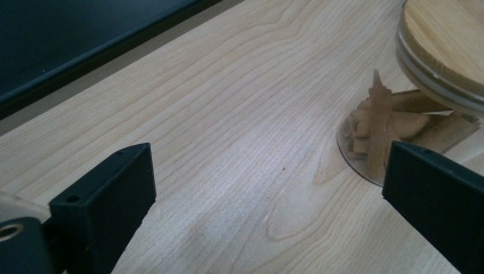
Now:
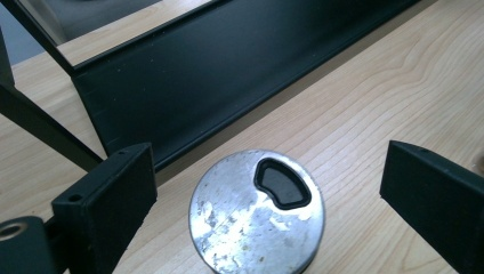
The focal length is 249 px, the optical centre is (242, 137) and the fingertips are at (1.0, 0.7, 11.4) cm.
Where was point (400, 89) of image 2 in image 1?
[271, 46]
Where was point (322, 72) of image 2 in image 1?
[182, 29]
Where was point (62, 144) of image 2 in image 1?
out of view
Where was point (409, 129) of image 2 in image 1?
[273, 92]
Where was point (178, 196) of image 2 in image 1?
out of view
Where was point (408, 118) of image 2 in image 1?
[274, 78]
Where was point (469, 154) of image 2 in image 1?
[335, 120]
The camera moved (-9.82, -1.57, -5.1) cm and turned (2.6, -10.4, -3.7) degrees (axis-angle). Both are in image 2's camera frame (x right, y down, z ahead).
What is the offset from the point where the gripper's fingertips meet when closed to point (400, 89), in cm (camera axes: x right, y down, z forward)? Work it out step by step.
Same point in image 1: (271, 46)
Lens distortion: small
With the camera's turn undone = (271, 46) rotated by (-2.6, 10.4, 3.7) degrees = (323, 59)
Disparity in x = 323 - 400 = -77 px
Pixels from centre = 323 - 242 = 81 px
Depth = (focal length × move right - pixels from centre × move ahead) / disparity = (249 × (-9.82) - 81 × (-5.1)) / (-77) = (-2445.18 - (-413.1)) / (-77) = -2032.08 / (-77) = 26.4 cm
Right of the camera ≈ 16.9 cm
Down from the camera ≈ -5.1 cm
Offset = (right, down, depth) - fingertips = (16.9, -5.1, 26.4) - (1.0, 0.7, 11.4) = (15.9, -5.8, 15.0) cm
Would the fingertips close on that exact spot? no
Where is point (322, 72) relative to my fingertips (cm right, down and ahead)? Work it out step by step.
Same point in image 1: (182, 29)
Lens distortion: small
With the camera's turn undone = (182, 29) rotated by (-2.6, 10.4, 3.7) degrees = (235, 43)
Disparity in x = 235 - 322 = -87 px
Pixels from centre = 235 - 242 = -7 px
Depth = (focal length × move right - pixels from centre × move ahead) / disparity = (249 × (-9.82) - (-7) × (-5.1)) / (-87) = (-2445.18 - 35.7) / (-87) = -2480.88 / (-87) = 28.5 cm
Right of the camera = (x - centre x) × depth / focal length = (322 - 242) × 28.5 / 249 = 9.2 cm
Down from the camera = (y - centre y) × depth / focal length = (72 - 137) × 28.5 / 249 = -7.4 cm
Offset = (right, down, depth) - fingertips = (9.2, -7.4, 28.5) - (1.0, 0.7, 11.4) = (8.2, -8.1, 17.1) cm
Would the fingertips close on that exact spot? no
